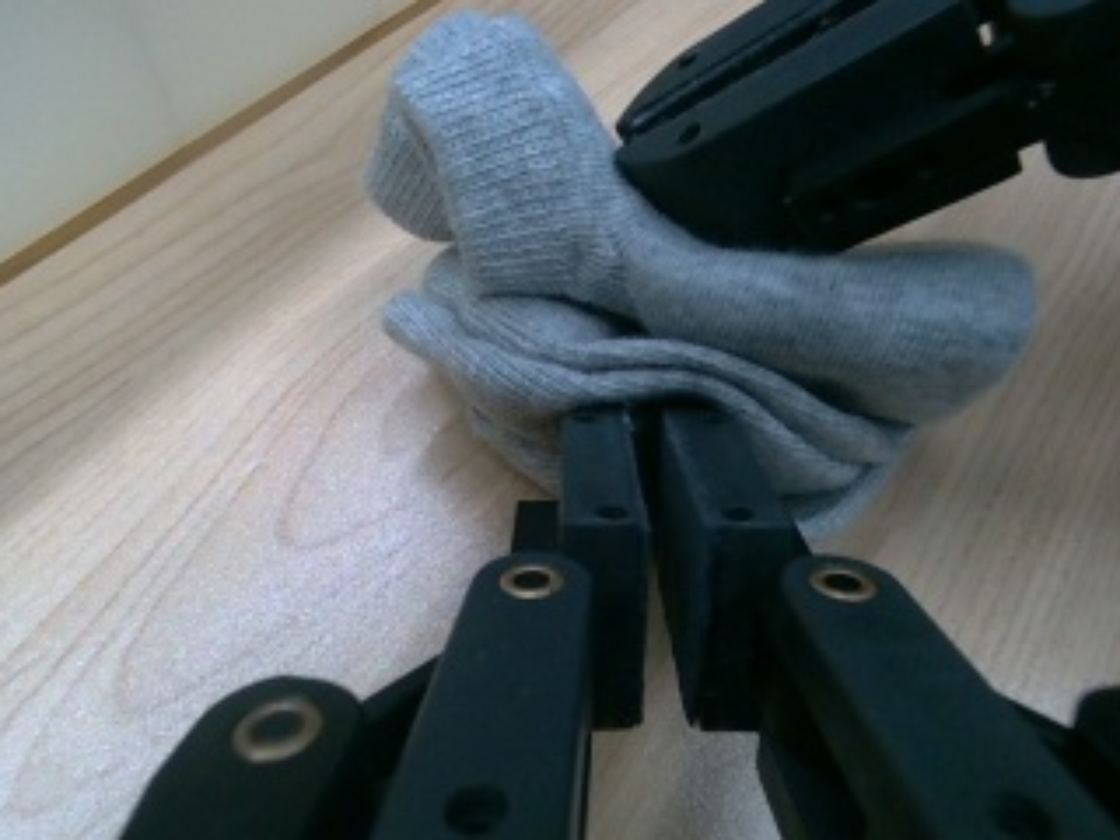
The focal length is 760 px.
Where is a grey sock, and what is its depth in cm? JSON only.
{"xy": [736, 334], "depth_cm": 8.5}
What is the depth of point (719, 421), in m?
0.085
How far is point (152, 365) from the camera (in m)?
0.130
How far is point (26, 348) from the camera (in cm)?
13.1
